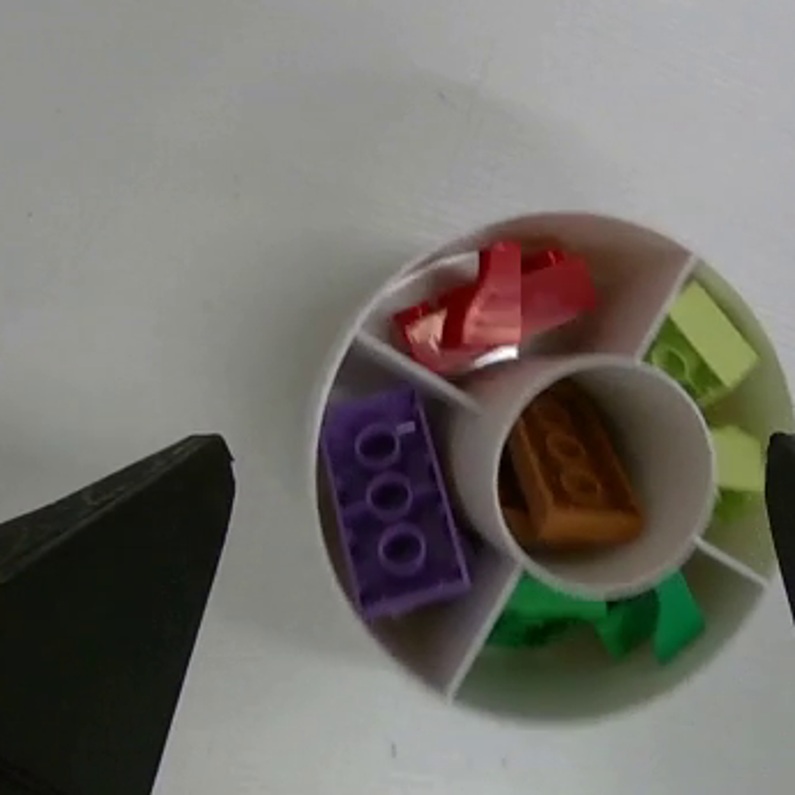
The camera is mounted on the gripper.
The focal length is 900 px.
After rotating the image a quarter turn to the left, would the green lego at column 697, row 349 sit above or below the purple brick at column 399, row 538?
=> Above.
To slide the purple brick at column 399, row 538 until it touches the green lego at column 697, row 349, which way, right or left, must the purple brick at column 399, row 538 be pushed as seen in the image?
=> Right.
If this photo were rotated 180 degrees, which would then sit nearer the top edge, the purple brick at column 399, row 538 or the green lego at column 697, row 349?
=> The purple brick.
